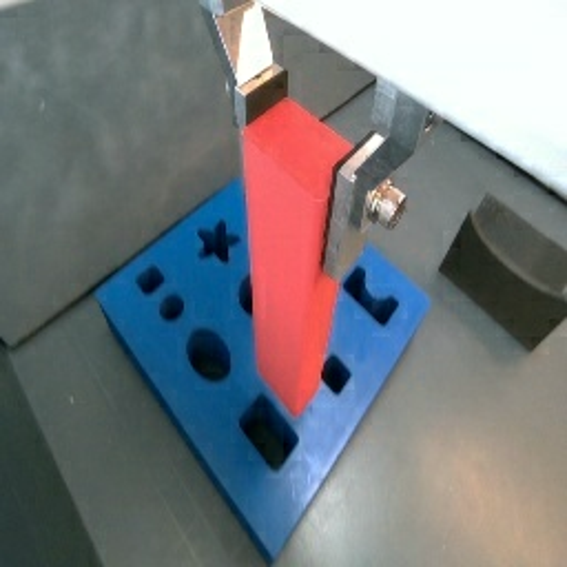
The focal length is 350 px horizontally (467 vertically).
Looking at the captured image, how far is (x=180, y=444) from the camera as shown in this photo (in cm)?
30.9

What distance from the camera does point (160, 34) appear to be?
1.299ft

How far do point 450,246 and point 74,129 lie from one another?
0.423 metres

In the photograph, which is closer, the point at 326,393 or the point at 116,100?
the point at 326,393

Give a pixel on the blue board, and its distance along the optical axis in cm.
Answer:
(222,421), 27.1 cm

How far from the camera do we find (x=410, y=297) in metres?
0.340

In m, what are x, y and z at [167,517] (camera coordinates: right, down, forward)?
(-0.090, 0.142, 0.282)

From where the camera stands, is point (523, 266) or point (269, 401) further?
point (523, 266)

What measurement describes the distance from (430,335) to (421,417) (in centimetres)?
7.7

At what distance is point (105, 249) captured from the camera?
0.376 m

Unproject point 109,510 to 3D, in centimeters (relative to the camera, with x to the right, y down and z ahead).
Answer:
(-13.7, 13.8, 28.1)

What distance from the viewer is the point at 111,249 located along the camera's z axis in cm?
38.0

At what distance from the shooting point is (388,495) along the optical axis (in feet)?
0.990

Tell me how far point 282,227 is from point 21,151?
32.0 cm

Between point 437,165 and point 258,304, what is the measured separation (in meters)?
0.440

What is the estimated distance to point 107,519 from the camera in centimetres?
27.8

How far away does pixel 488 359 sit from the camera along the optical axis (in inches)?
14.67
